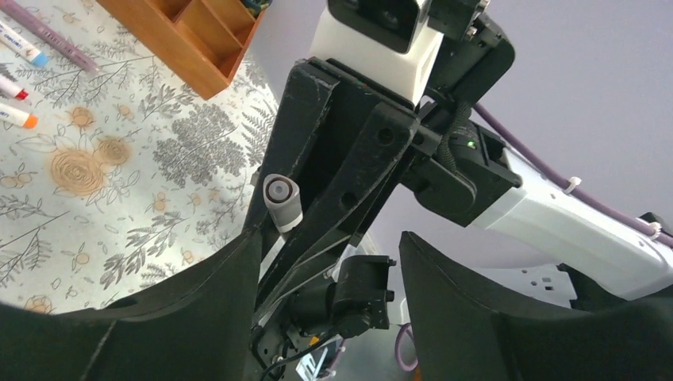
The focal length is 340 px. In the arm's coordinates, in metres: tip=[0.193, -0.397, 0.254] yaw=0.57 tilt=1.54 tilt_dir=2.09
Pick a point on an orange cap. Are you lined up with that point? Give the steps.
Orange cap: at (31, 122)
Going straight down, the gripper lands at: (310, 244)
Gap right in the picture ≈ -0.088 m
Gap up in the picture ≈ 0.135 m
Picture right, in the arm's axes = (cos(yaw), sin(yaw)) = (cos(0.57), sin(0.57)) = (0.842, 0.540)
Picture up, in the arm's axes = (-sin(yaw), cos(yaw)) = (-0.540, 0.842)
Move = gap right * picture right + gap up * picture up = -0.088 * (0.842, 0.540) + 0.135 * (-0.540, 0.842) = (-0.147, 0.066) m
Goal = tip + move = (0.193, -0.397) + (-0.147, 0.066) = (0.046, -0.331) m
Distance to move = sqrt((-0.147)^2 + 0.066^2) = 0.161 m
Lined up (within 0.02 m)? 0.161 >= 0.02, so no
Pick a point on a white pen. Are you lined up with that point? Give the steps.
White pen: at (33, 55)
Going straight down, the gripper lands at: (310, 244)
Gap right in the picture ≈ -0.114 m
Gap up in the picture ≈ 0.194 m
Picture right, in the arm's axes = (cos(yaw), sin(yaw)) = (cos(0.57), sin(0.57)) = (0.842, 0.540)
Picture up, in the arm's axes = (-sin(yaw), cos(yaw)) = (-0.540, 0.842)
Move = gap right * picture right + gap up * picture up = -0.114 * (0.842, 0.540) + 0.194 * (-0.540, 0.842) = (-0.201, 0.102) m
Goal = tip + move = (0.193, -0.397) + (-0.201, 0.102) = (-0.008, -0.295) m
Distance to move = sqrt((-0.201)^2 + 0.102^2) = 0.225 m
Lined up (within 0.02 m)? 0.225 >= 0.02, so no
